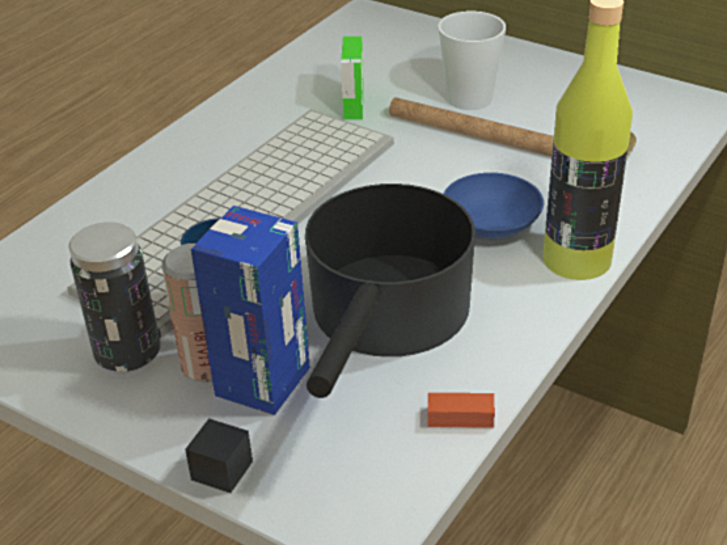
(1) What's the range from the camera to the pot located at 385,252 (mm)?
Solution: The pot located at 385,252 sits about 1238mm away.
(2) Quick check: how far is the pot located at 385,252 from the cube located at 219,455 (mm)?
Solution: roughly 358mm
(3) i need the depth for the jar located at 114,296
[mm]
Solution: The camera is 1047mm from the jar located at 114,296.
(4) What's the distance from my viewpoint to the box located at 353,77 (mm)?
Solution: 1439mm, roughly.
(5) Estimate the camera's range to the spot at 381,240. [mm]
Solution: The camera is 1228mm from the spot at 381,240.
